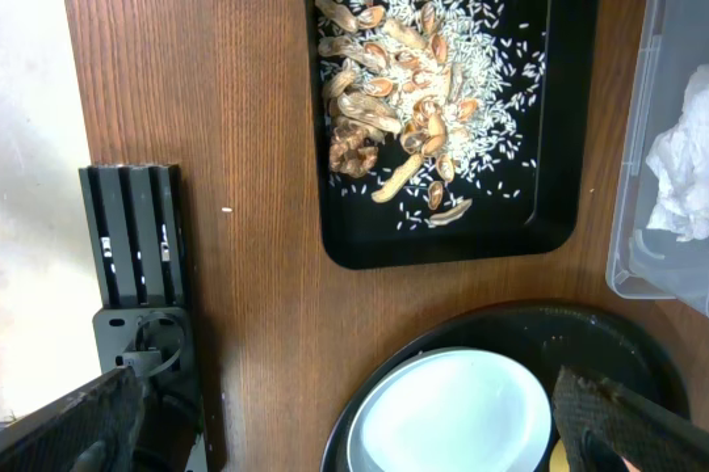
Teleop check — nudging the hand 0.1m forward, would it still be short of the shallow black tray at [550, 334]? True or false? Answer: true
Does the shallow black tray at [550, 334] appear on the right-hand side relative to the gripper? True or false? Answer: true
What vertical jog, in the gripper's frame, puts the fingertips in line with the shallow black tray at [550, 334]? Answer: down 0.172m
